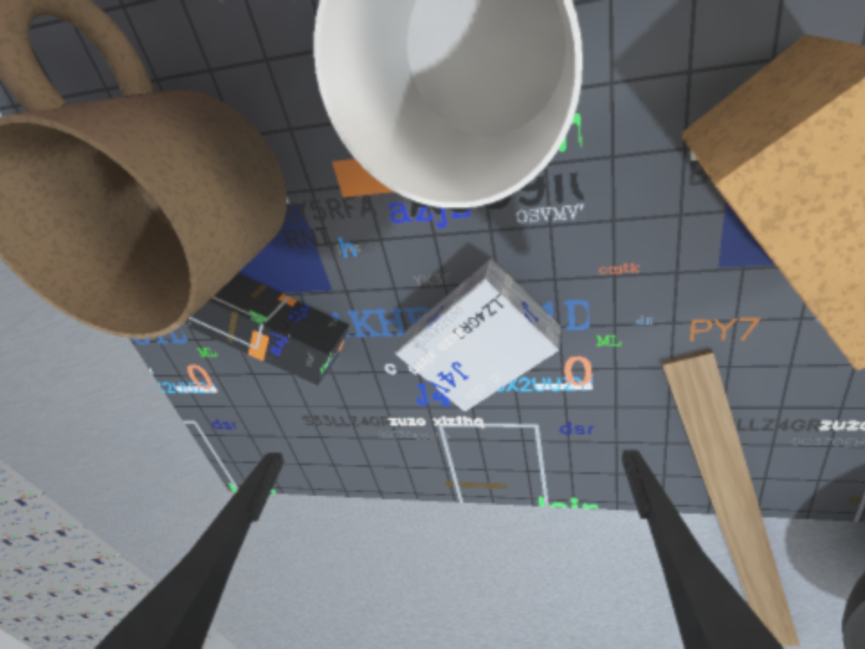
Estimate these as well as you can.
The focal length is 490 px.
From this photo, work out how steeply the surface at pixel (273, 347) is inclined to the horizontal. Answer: 0 deg
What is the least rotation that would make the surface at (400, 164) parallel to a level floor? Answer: 89 deg
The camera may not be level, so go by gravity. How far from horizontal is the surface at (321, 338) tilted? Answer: 90 deg
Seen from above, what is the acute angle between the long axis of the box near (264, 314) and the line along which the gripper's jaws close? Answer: 25 deg
